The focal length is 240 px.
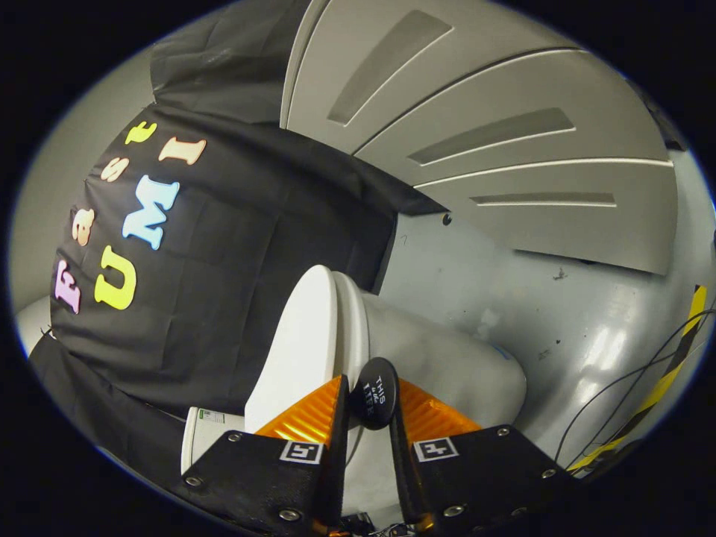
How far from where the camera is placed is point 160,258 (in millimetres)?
892

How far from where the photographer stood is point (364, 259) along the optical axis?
113.3cm

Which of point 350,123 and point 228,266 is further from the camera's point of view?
point 228,266

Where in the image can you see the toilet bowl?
(451, 373)

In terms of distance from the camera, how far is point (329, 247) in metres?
1.091

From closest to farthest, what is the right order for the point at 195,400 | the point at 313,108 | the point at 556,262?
the point at 313,108 < the point at 556,262 < the point at 195,400

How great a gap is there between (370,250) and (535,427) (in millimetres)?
1024

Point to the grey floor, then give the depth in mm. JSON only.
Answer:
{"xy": [556, 313], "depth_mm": 392}

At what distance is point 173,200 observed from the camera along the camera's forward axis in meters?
0.904

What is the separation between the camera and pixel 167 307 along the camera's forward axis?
88.8 cm

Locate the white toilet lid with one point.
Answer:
(298, 350)

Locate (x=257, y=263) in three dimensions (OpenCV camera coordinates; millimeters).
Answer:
(-441, -28, 1011)

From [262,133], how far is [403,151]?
102.7 centimetres

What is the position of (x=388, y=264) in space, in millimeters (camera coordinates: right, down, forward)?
(134, -22, 1081)

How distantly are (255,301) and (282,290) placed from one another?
136mm

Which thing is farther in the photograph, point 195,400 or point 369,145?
point 195,400

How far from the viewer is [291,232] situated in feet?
3.446

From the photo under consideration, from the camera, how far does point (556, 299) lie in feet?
1.316

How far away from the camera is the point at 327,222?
1.093 m

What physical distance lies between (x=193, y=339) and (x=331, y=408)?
114.3 cm

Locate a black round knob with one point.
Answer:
(374, 391)
